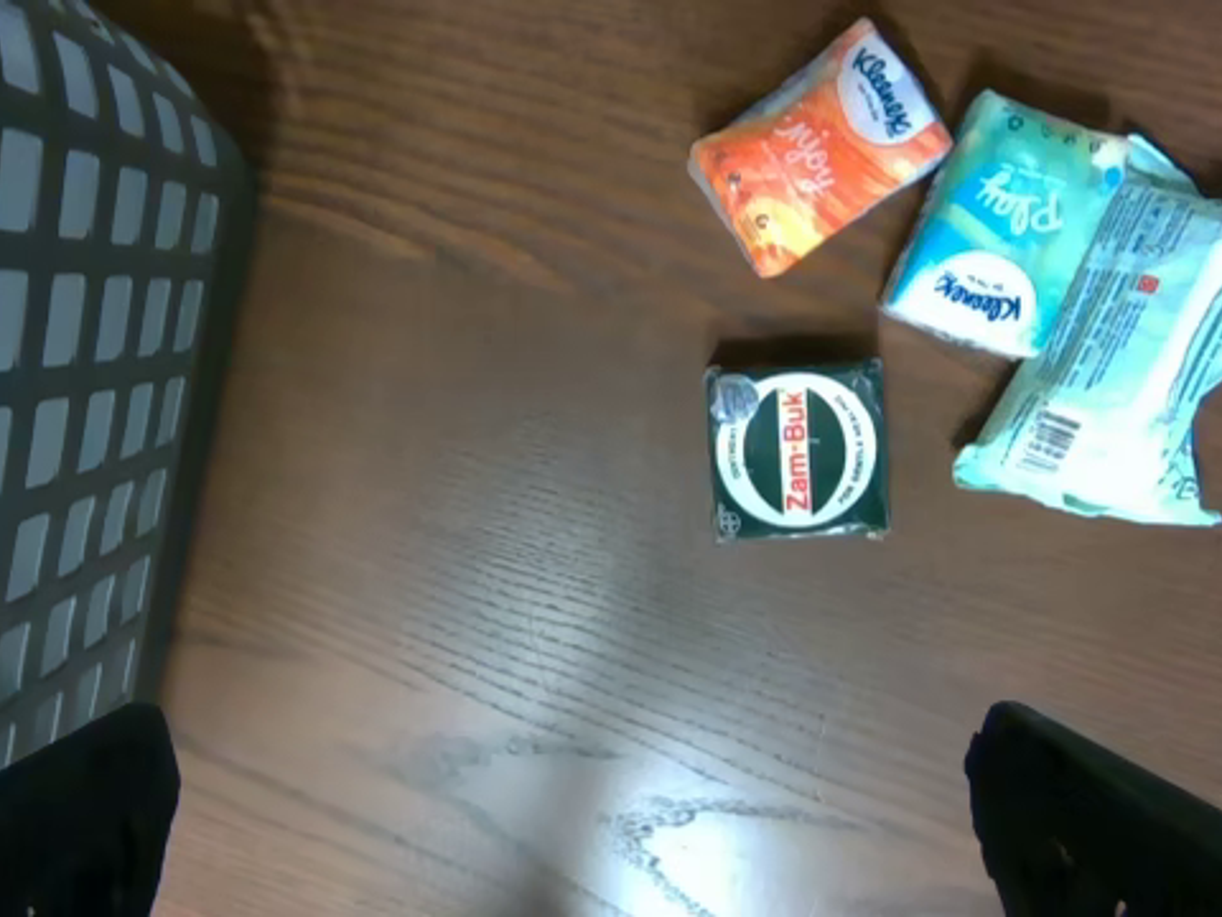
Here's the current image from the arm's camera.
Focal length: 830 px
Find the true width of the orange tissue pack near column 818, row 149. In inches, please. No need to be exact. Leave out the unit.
2

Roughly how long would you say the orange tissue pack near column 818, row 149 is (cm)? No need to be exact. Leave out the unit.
8

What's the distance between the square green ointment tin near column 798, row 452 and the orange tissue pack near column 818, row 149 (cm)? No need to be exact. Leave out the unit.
10

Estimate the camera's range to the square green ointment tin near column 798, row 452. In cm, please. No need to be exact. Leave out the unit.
29

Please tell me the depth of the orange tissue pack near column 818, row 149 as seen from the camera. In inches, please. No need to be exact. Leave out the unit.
11

